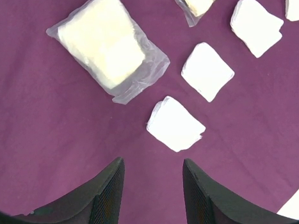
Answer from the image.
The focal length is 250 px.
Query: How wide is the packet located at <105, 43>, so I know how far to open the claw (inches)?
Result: about 3.2 inches
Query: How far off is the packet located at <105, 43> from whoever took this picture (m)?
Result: about 0.290 metres
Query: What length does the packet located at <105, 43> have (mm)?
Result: about 119 millimetres
